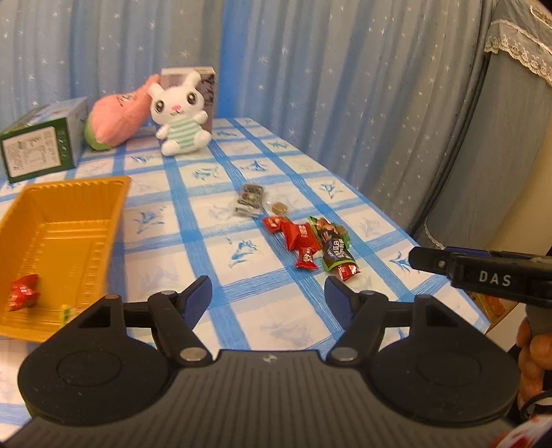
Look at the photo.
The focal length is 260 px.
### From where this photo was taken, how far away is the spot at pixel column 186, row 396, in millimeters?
44

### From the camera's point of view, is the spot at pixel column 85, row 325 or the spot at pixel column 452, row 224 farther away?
spot at pixel column 452, row 224

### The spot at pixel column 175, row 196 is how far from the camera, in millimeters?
429

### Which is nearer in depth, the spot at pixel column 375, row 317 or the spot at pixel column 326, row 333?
spot at pixel column 375, row 317

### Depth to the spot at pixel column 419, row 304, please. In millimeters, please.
79

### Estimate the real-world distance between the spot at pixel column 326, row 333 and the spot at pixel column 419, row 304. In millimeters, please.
211

